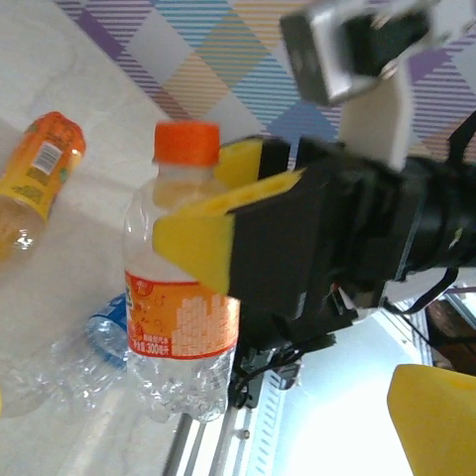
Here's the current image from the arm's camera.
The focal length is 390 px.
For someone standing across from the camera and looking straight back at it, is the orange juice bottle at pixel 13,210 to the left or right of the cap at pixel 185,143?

Right.

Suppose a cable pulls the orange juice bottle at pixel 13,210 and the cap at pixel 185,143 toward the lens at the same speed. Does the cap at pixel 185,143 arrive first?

Yes.

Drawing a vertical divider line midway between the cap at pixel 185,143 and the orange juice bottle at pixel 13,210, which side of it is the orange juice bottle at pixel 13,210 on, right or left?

Left.

